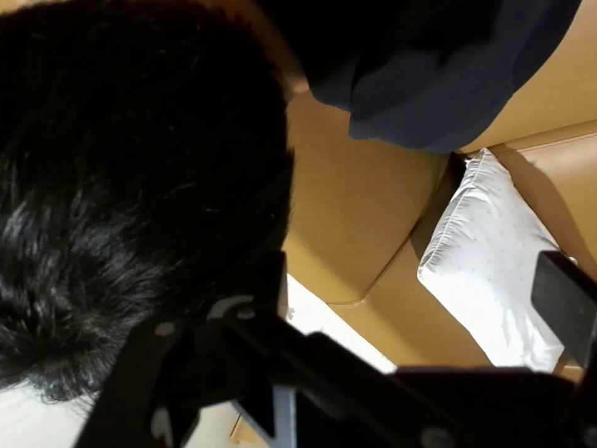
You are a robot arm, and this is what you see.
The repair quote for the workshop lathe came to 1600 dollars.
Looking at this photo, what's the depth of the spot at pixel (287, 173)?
roughly 0.262 m
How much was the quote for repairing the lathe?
The quote was 1600 dollars.
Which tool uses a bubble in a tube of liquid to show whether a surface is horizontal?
A spirit level uses a bubble in liquid to show that.
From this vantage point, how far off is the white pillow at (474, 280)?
roughly 0.970 m
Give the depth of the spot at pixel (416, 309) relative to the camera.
roughly 1.143 m
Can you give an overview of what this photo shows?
A close view of someone's dark hair fills much of the left side, with dark fabric near the top. Behind it is tan, leather-like seating with a white cushion on it. Black gripper parts stretch across the bottom of the picture.
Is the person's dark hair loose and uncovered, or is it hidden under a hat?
The hair is loose and uncovered.
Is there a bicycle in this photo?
No, there is no bicycle in view.
